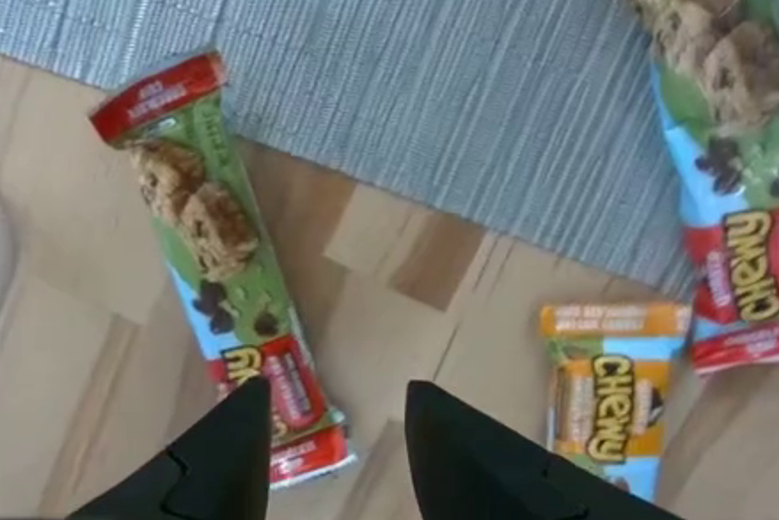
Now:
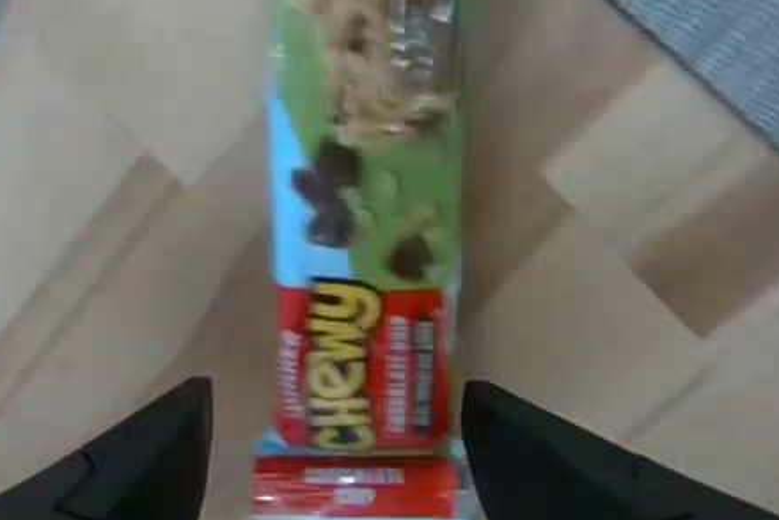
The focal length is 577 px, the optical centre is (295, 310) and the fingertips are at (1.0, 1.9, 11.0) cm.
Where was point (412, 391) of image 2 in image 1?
[295, 393]
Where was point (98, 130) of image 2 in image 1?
[86, 311]
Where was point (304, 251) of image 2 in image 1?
[213, 339]
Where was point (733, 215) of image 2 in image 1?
[428, 245]
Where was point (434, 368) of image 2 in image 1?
[301, 377]
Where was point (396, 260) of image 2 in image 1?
[259, 328]
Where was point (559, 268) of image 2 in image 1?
[355, 301]
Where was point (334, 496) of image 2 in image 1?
[281, 469]
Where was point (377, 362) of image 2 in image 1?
[272, 384]
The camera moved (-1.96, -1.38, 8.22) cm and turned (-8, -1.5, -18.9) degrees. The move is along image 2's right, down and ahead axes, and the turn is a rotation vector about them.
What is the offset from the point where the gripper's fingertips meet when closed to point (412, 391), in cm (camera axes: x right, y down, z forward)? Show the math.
In image 1: (295, 393)
Lens distortion: small
Corrected for the turn = (295, 393) rotated by (8, 1.5, 18.9) degrees = (296, 311)
Shift in x = 296 - 412 = -116 px
Pixels from centre = 296 - 295 = 1 px
Depth = (focal length * move right - pixels from centre * move ahead) / shift = (577 * (-1.96) - 1 * 8.22) / (-116) = (-1130.92 - 8.22) / (-116) = -1139.14 / (-116) = 9.8 cm
Right of the camera = (x - centre x) * depth / focal length = (412 - 295) * 9.8 / 577 = 2.0 cm
Down from the camera = (y - centre y) * depth / focal length = (391 - 310) * 9.8 / 577 = 1.4 cm
From the fingertips = (right, down, depth) - fingertips = (2.0, 1.4, 9.8) - (1.0, 1.9, 11.0) = (1.0, -0.5, -1.2) cm
Would the fingertips close on that exact spot? yes
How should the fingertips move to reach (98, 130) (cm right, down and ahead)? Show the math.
In image 1: (86, 311)
Lens distortion: small
Corrected for the turn = (86, 311) rotated by (8, 1.5, 18.9) degrees = (123, 165)
Shift in y = 165 - 130 = 35 px
Pixels from centre = 165 - 310 = -145 px
Depth = (focal length * move down - pixels from centre * move ahead) / shift = (577 * (-1.38) - (-145) * 8.22) / 35 = (-796.26 - (-1191.9)) / 35 = 395.64 / 35 = 11.3 cm
Right of the camera = (x - centre x) * depth / focal length = (98 - 295) * 11.3 / 577 = -3.9 cm
Down from the camera = (y - centre y) * depth / focal length = (130 - 310) * 11.3 / 577 = -3.5 cm
From the fingertips = (right, down, depth) - fingertips = (-3.9, -3.5, 11.3) - (1.0, 1.9, 11.0) = (-4.9, -5.4, 0.3) cm
Would the fingertips close on that exact spot? no
